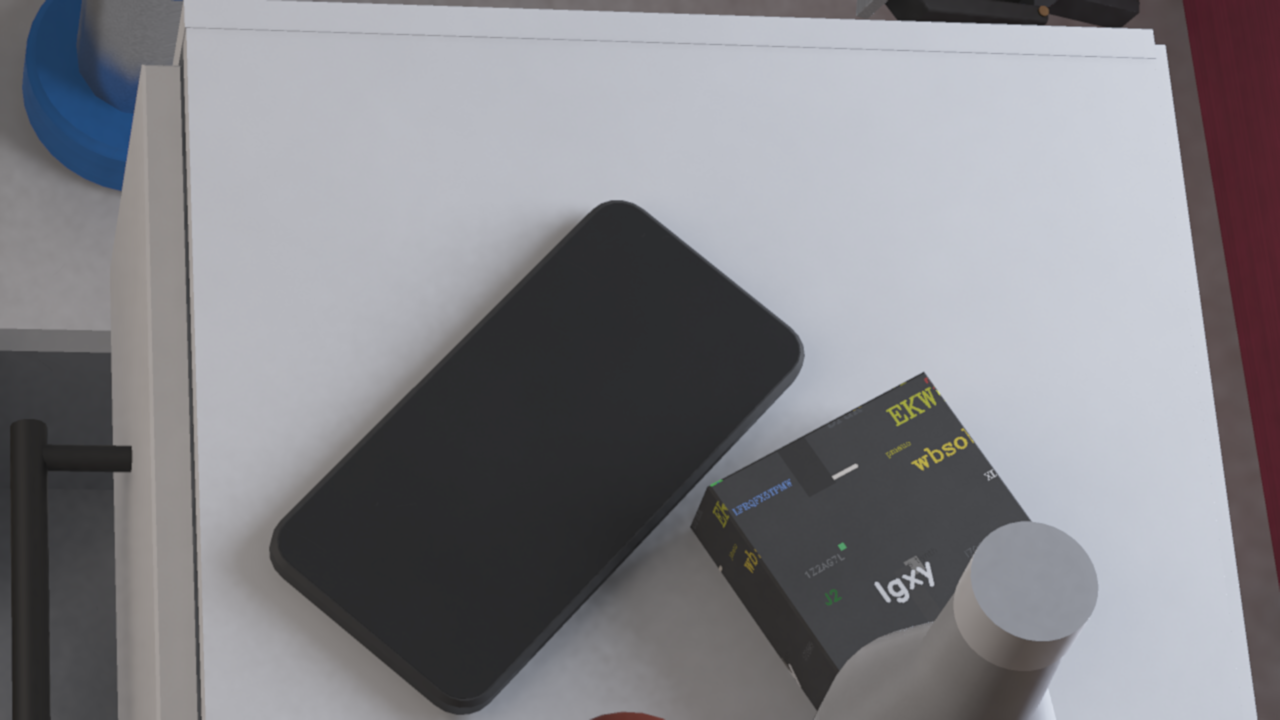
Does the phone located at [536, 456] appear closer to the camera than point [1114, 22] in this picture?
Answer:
yep
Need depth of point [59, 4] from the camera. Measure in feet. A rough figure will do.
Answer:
about 7ft
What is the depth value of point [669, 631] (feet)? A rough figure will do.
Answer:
about 4ft
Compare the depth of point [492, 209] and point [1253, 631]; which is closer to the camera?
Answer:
point [492, 209]
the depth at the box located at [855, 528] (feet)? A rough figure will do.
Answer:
about 4ft
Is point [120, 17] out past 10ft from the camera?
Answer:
nope
